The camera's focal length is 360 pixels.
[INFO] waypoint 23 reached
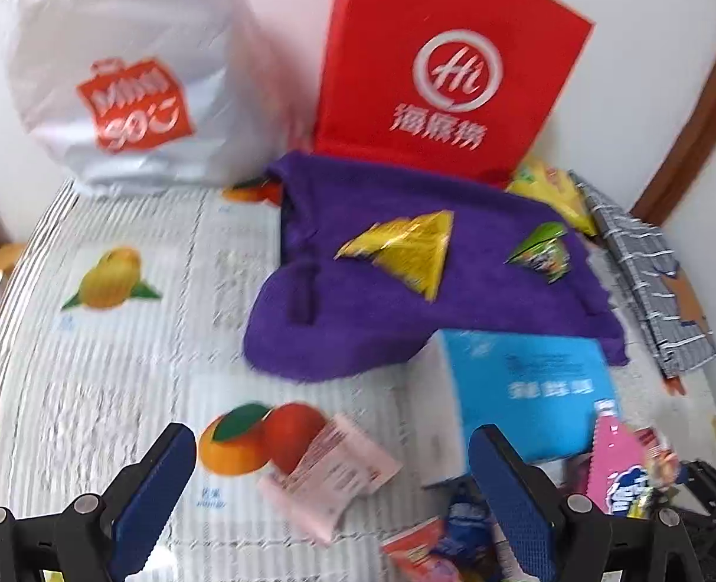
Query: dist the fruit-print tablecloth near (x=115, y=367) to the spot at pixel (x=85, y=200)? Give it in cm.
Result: 21.0 cm
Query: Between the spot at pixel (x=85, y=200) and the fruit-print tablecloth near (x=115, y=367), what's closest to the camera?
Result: the fruit-print tablecloth near (x=115, y=367)
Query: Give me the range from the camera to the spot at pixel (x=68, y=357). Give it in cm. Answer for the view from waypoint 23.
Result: 19.4 cm
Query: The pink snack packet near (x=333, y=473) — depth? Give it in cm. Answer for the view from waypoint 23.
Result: 18.1 cm
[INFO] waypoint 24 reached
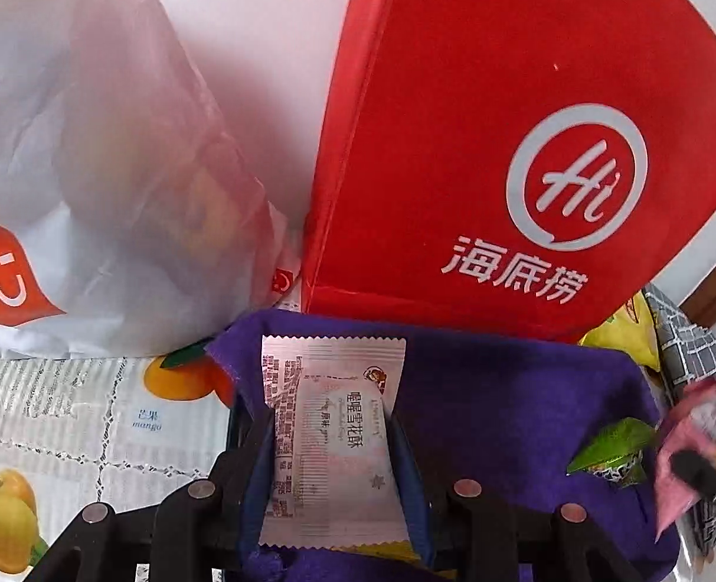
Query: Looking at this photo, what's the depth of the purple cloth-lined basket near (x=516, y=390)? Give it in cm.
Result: 24.3 cm
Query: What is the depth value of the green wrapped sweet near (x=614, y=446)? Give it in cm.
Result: 19.4 cm
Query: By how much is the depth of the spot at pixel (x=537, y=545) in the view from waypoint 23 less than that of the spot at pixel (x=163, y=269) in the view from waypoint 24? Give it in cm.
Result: 7.7 cm
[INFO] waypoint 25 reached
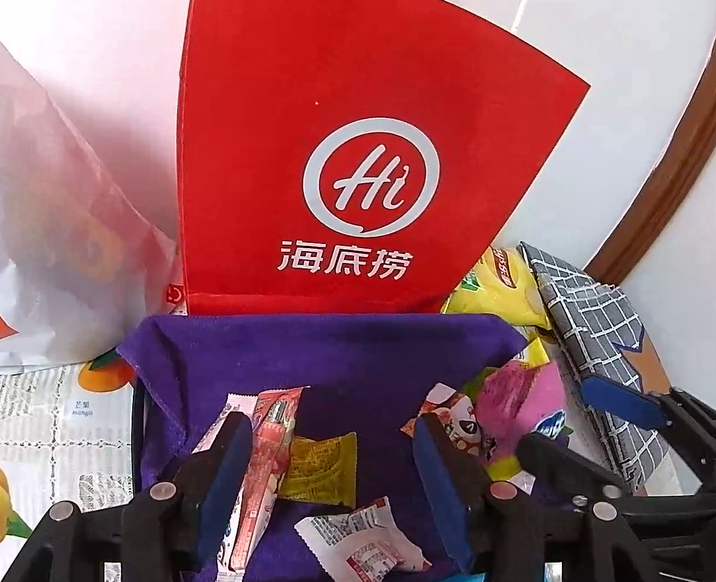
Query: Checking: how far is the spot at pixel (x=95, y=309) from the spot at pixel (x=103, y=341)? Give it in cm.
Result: 3.5 cm
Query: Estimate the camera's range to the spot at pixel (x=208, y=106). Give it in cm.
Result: 14.8 cm
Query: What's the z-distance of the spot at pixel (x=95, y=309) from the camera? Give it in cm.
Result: 19.2 cm
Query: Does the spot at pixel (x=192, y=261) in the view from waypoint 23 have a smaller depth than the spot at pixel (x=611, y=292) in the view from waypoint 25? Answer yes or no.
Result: yes
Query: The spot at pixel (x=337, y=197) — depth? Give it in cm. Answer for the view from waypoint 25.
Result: 21.4 cm
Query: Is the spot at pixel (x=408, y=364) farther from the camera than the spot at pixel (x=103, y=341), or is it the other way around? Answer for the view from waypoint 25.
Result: the spot at pixel (x=408, y=364)
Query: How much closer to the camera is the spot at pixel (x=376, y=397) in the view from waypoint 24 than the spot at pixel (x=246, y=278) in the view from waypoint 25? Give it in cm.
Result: 13.4 cm
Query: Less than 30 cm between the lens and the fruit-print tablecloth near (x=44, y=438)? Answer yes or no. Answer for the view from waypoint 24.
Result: yes
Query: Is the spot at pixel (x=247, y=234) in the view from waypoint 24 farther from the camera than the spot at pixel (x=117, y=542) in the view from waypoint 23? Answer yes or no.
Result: yes
